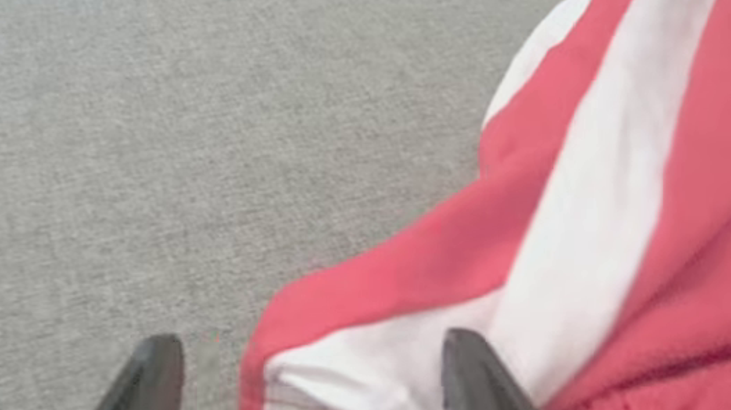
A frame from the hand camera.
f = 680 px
The image puts pixel (346, 176) at a depth of 7.0 inches.
Given pixel (276, 25) and pixel (541, 370), the farther one from the lens is pixel (276, 25).
Pixel (275, 273) appears at a camera distance of 6.0 inches.
In camera coordinates, pixel (258, 74) has a depth of 8.1 inches.
The distance of pixel (541, 370) from pixel (613, 258) is about 1.0 inches.
From the lens, pixel (613, 258) is about 4.8 inches away.
